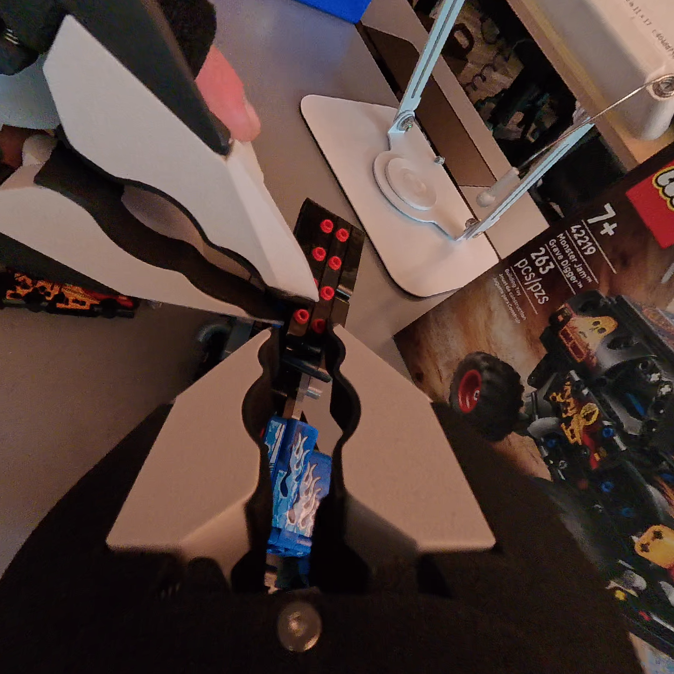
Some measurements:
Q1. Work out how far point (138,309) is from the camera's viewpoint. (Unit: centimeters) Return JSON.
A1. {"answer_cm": 20}

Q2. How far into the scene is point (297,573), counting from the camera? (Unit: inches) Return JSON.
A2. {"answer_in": 6}

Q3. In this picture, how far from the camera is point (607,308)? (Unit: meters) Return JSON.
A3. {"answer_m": 0.19}

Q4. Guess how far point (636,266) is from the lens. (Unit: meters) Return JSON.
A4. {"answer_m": 0.18}

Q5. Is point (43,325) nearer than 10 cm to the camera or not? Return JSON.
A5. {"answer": false}

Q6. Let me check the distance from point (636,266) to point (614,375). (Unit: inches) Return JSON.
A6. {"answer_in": 2}

